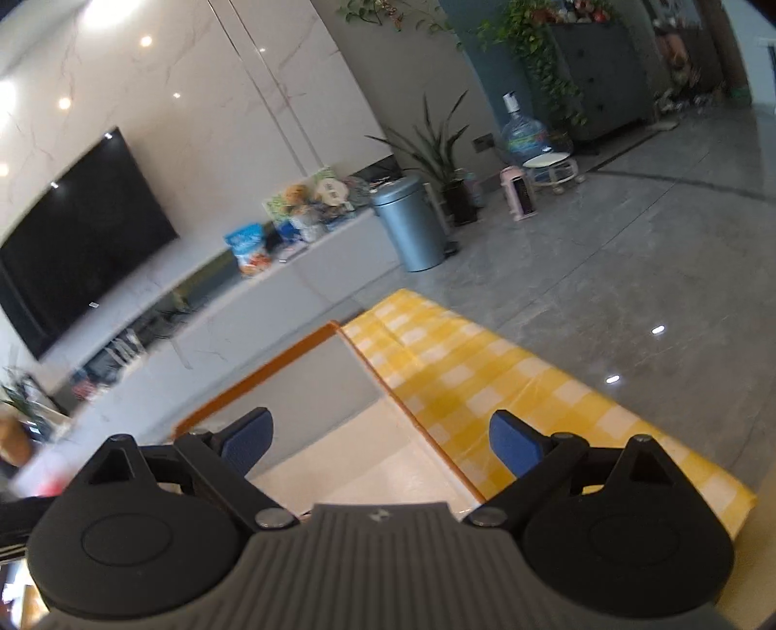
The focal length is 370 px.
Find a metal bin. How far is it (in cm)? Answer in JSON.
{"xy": [412, 223], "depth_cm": 149.3}
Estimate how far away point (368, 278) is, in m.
1.72
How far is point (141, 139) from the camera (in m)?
1.31
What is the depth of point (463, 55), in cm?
168.3
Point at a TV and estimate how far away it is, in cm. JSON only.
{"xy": [77, 233], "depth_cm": 125.5}
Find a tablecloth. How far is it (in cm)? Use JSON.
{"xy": [485, 382], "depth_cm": 35.3}
